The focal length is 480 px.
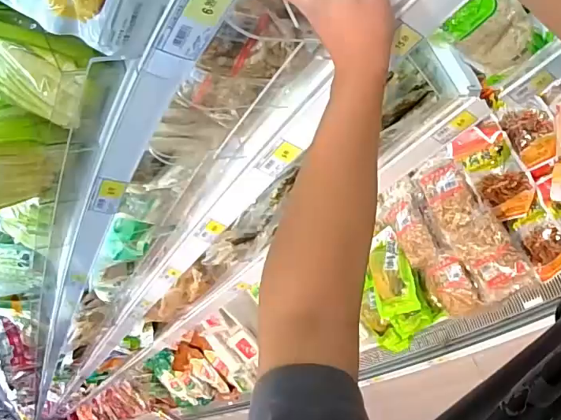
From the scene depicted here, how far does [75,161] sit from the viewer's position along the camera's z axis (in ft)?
1.692

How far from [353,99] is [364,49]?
1.99 inches

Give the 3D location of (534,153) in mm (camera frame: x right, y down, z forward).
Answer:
(493, -110, 846)

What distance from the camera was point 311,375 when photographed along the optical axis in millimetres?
322

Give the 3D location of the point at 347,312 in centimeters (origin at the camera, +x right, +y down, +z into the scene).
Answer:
(5.3, 8.4, 38.6)

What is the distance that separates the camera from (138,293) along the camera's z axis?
4.041 ft

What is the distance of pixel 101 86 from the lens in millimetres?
413

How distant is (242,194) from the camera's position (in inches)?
31.00

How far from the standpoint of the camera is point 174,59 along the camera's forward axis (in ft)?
1.227

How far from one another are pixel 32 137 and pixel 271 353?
307 millimetres

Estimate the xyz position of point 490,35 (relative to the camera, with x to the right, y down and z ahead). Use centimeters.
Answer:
(31.3, -26.8, 65.0)

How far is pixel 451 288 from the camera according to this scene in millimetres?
1077

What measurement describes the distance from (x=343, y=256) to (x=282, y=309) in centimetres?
6.6

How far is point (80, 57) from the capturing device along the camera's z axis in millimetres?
379

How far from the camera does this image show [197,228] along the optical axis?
890mm
